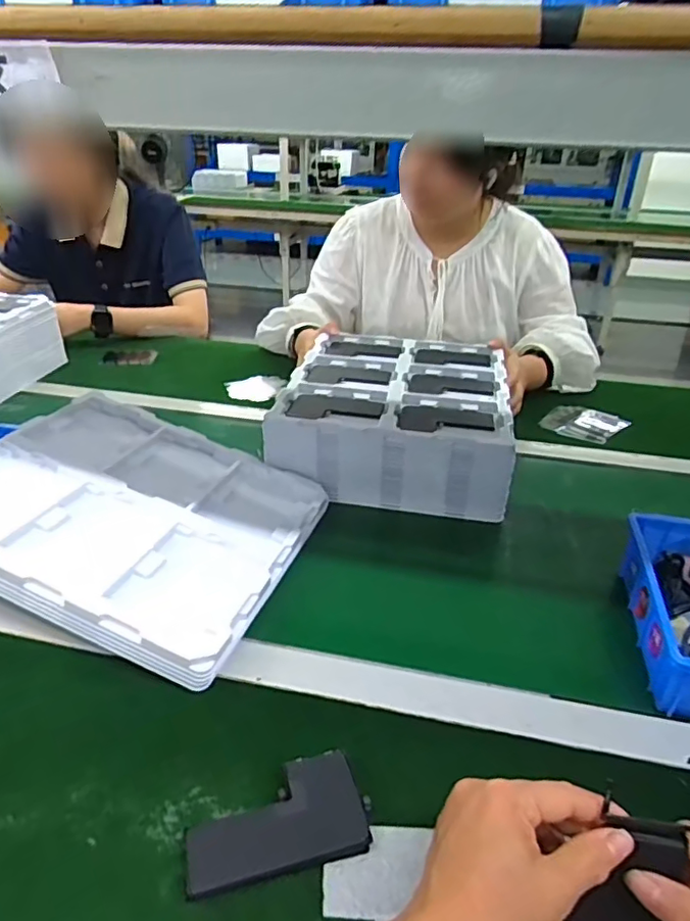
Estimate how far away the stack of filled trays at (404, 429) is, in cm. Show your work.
Endpoints: (263, 431), (514, 431)
Physical size ≈ 35.3 cm
Apparent size = 514 - 263 = 251 px
Focal length ≈ 590 px
Depth = focal length * physical size / apparent size = 590 * 35.3 / 251 = 83.0 cm
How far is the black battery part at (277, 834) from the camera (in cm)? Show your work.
Endpoints: (185, 849), (364, 800)
Physical size ≈ 11.6 cm
Apparent size = sqrt((364 - 185)^2 + (849 - 800)^2) = 186 px
Depth = focal length * physical size / apparent size = 590 * 11.6 / 186 = 36.8 cm
